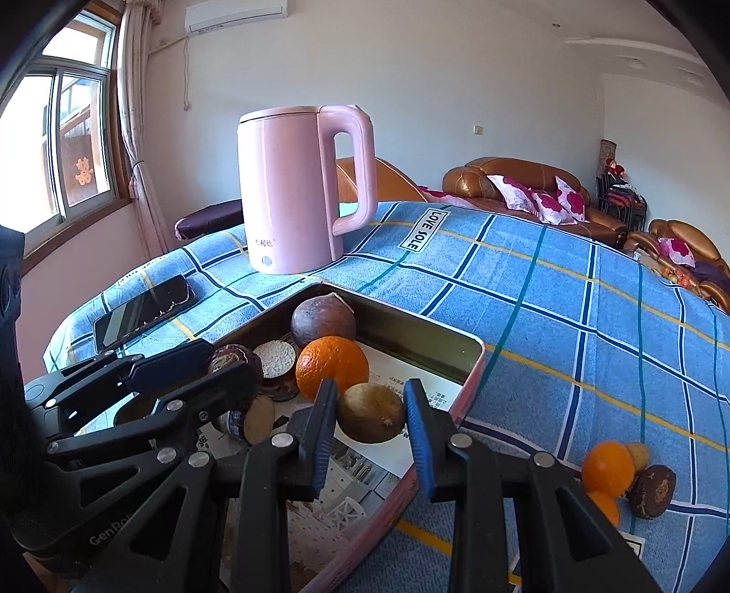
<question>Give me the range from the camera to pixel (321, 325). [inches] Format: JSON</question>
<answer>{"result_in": 7.5}</answer>
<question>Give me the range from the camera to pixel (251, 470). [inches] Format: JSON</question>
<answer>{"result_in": 2.4}</answer>
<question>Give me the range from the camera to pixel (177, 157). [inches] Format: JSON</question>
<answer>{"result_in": 60.1}</answer>
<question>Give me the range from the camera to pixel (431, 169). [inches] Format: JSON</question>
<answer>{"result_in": 87.1}</answer>
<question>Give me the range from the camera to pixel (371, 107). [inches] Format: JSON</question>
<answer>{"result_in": 70.5}</answer>
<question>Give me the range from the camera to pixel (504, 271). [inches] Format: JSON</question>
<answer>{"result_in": 11.6}</answer>
